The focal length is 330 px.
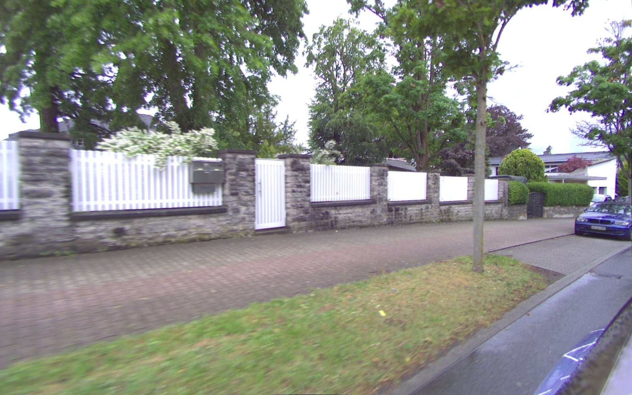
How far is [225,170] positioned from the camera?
7.49 metres

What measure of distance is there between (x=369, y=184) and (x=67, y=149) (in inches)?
322

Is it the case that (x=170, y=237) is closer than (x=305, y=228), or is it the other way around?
(x=170, y=237)

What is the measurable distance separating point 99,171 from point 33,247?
5.04 feet

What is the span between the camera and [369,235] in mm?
8838

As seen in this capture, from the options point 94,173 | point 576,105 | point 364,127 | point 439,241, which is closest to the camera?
point 94,173

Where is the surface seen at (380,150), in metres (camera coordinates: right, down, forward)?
(6.43, -3.95, 30.78)

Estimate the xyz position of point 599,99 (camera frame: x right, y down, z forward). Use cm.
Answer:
(1448, -457, 1646)

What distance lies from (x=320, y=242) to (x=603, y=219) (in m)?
11.9

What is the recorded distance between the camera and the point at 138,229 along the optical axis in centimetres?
620

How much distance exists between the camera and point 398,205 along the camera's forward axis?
1164 cm

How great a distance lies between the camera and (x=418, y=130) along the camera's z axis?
19.2 metres

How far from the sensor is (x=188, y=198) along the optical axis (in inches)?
278

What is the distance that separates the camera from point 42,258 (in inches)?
202

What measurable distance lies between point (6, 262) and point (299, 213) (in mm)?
5758

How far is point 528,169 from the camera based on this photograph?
28269mm

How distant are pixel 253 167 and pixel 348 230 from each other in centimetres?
339

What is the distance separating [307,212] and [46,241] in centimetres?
556

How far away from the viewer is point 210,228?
7.15 m

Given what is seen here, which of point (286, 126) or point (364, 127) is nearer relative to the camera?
point (286, 126)

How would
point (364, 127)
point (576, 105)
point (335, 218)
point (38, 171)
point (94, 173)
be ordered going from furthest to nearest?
point (364, 127) > point (576, 105) > point (335, 218) > point (94, 173) > point (38, 171)

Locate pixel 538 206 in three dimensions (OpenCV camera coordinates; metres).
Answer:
(14.86, 0.79, 21.40)

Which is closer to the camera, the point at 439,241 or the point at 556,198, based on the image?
the point at 439,241
